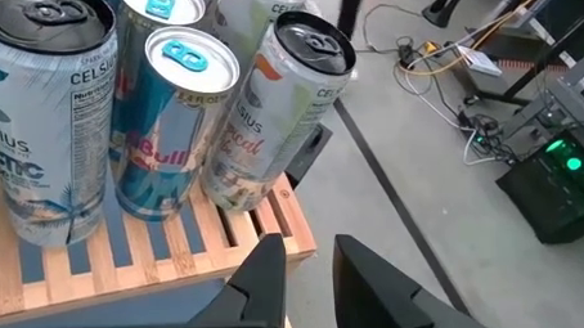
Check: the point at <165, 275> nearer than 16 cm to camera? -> no
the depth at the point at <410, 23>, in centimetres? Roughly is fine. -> ~348 cm
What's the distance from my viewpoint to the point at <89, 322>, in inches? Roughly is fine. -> ~15 in
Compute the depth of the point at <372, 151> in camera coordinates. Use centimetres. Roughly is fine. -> ~222 cm
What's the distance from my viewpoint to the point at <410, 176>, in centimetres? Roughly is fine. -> ~221 cm
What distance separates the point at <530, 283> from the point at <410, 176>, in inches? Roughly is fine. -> ~31 in
